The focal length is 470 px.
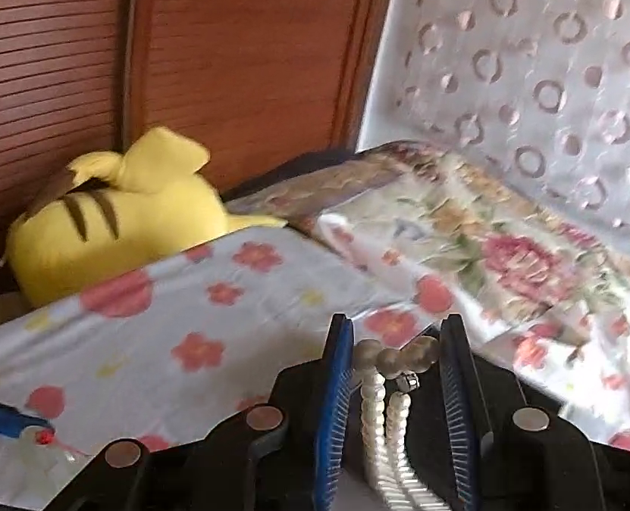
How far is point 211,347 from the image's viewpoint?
403mm

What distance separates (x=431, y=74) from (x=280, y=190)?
54.25 inches

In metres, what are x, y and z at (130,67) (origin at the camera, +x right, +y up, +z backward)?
(-0.364, 0.342, -0.790)

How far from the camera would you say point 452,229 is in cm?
115.0

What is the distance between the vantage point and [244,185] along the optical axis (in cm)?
119.5

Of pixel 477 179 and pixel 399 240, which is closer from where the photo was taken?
pixel 399 240

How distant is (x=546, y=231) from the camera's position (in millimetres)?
1234

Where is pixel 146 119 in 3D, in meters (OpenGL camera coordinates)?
(-0.358, 0.269, -0.898)

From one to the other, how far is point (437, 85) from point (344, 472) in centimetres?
211.8

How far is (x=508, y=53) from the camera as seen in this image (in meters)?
1.81

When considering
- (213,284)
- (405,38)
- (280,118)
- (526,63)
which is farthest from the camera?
(405,38)

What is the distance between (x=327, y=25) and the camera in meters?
1.15

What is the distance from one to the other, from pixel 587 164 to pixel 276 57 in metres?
1.46

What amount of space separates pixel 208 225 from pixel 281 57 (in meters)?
0.55

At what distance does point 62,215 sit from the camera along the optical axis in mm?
635

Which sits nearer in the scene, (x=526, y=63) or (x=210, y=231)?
(x=210, y=231)

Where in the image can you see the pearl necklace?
[392, 431]

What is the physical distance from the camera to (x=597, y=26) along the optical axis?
1503 millimetres
